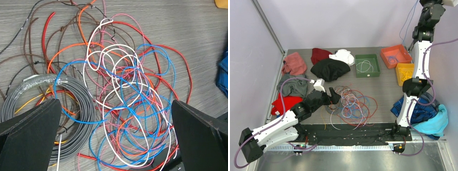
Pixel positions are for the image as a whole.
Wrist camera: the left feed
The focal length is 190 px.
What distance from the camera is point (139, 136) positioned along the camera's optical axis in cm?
33.8

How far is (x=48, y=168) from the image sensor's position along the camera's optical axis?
262 mm

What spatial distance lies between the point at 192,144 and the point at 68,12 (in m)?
0.270

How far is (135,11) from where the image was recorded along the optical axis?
372 mm

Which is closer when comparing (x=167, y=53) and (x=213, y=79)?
(x=167, y=53)

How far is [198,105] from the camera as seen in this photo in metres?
0.432

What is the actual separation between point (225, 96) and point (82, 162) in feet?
1.315

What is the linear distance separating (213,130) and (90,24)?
276 millimetres

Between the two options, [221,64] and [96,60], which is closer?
[96,60]

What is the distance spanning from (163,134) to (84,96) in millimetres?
177

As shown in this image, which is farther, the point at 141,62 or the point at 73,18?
the point at 141,62

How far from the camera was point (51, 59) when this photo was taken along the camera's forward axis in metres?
0.270

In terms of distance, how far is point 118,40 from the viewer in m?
0.343

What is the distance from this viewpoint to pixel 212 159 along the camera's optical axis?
85 millimetres

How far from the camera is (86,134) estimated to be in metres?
0.274

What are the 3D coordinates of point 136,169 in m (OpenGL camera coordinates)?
(0.040, -0.145, -0.337)

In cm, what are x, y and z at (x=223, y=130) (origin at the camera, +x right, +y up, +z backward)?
(4.8, -2.0, -8.4)
